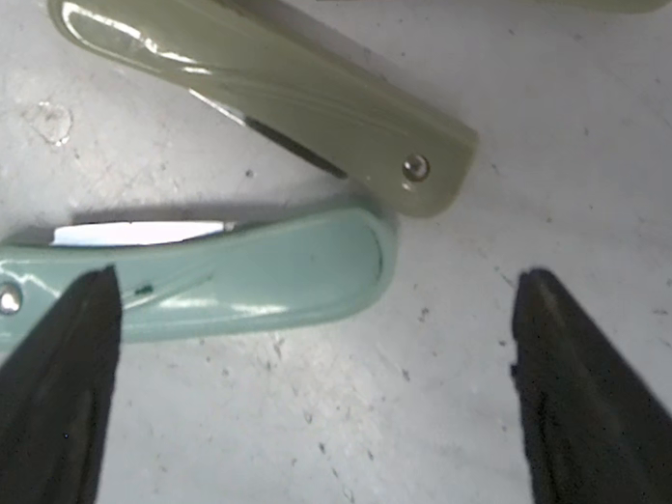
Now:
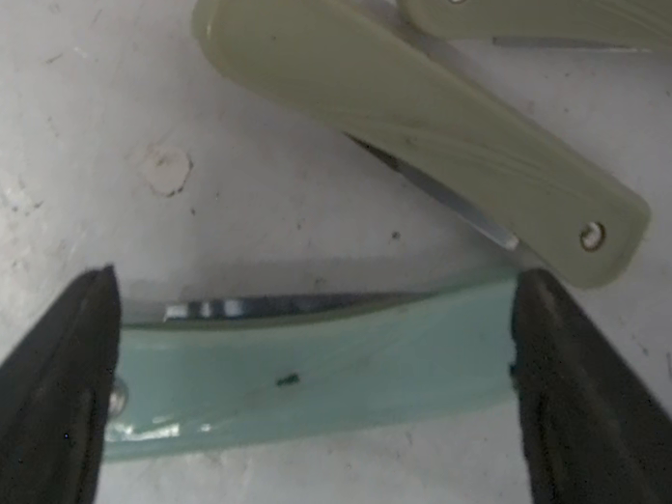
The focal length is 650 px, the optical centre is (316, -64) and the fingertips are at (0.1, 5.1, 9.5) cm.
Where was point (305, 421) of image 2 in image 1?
[162, 326]
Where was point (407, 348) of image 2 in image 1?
[250, 266]
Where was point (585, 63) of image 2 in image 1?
[419, 8]
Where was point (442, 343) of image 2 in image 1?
[282, 263]
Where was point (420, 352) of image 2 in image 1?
[262, 270]
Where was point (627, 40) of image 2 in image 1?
out of view
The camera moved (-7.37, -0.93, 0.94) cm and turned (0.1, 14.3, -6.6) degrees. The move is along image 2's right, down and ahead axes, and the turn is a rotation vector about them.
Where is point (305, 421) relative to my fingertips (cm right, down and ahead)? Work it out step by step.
Match in image 1: (162, 326)
Lens distortion: small
Without the rotation = (162, 326) rotated by (-0.1, -14.3, 6.6) degrees = (-75, 337)
Parallax in x = -75 - 305 = -380 px
Pixels from centre = -75 - 316 = -391 px
Depth = (focal length * move right - pixels from centre * move ahead) / parallax = (650 * (-7.37) - (-391) * 0.94) / (-380) = (-4790.5 - (-367.54)) / (-380) = -4422.96 / (-380) = 11.6 cm
Right of the camera ~ -0.2 cm
Down from the camera ~ 8.1 cm
From the fingertips = (right, down, depth) - fingertips = (-0.2, 8.1, 11.6) - (0.1, 5.1, 9.5) = (-0.3, 3.0, 2.1) cm
If I closed now, would that point be between the fingertips? no
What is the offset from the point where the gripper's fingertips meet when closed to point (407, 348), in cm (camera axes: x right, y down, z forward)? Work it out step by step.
Match in image 1: (250, 266)
Lens distortion: small
Without the rotation = (250, 266) rotated by (-0.1, -14.3, 6.6) degrees = (37, 270)
Parallax in x = 37 - 407 = -370 px
Pixels from centre = 37 - 316 = -279 px
Depth = (focal length * move right - pixels from centre * move ahead) / parallax = (650 * (-7.37) - (-279) * 0.94) / (-370) = (-4790.5 - (-262.26)) / (-370) = -4528.24 / (-370) = 12.2 cm
Right of the camera ~ 1.7 cm
Down from the camera ~ 7.2 cm
From the fingertips = (right, down, depth) - fingertips = (1.7, 7.2, 12.2) - (0.1, 5.1, 9.5) = (1.6, 2.1, 2.7) cm
If I closed now, would that point be between the fingertips? no
